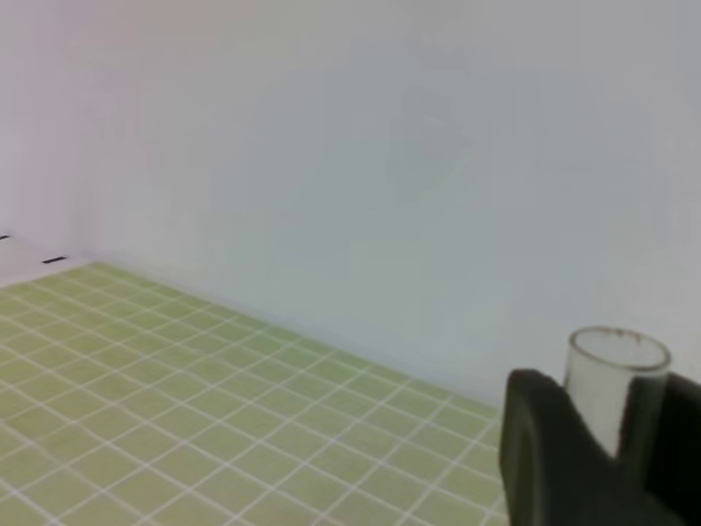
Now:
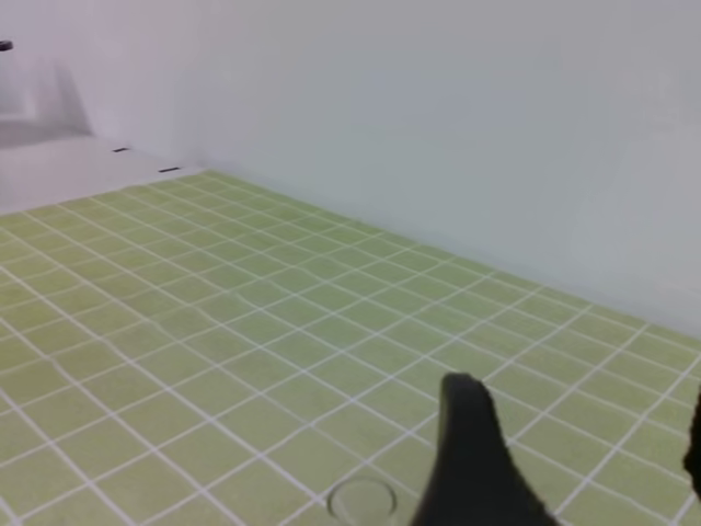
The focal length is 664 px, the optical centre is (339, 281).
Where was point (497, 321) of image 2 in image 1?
[371, 419]
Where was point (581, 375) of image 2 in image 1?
[441, 471]
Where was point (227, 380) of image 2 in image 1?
[113, 506]
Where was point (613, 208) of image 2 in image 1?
[466, 311]
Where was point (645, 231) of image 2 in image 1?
[493, 332]
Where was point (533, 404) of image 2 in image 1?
[399, 506]
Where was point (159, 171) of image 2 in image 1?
[43, 262]
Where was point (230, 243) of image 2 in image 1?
[117, 348]
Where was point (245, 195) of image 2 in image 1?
[133, 290]
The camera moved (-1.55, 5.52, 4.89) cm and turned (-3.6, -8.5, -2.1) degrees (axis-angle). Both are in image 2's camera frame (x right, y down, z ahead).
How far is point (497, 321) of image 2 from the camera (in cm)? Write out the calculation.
In image 1: (371, 419)
Lens distortion: small
Without the rotation = (371, 419) rotated by (3.6, 8.5, 2.1) degrees = (466, 381)
Shift in y = 381 − 321 = 60 px
Pixels from centre = 381 − 281 = 100 px
Depth = (focal length × move down − pixels from centre × move ahead) / shift = (664 × 5.52 − 100 × 4.89) / 60 = (3665.28 − 489) / 60 = 3176.28 / 60 = 52.9 cm
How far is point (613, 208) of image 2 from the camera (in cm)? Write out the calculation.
In image 1: (466, 311)
Lens distortion: small
Without the rotation = (466, 311) rotated by (3.6, 8.5, 2.1) degrees = (571, 276)
Shift in y = 276 − 208 = 68 px
Pixels from centre = 276 − 281 = -5 px
Depth = (focal length × move down − pixels from centre × move ahead) / shift = (664 × 5.52 − (-5) × 4.89) / 68 = (3665.28 − (-24.45)) / 68 = 3689.73 / 68 = 54.3 cm
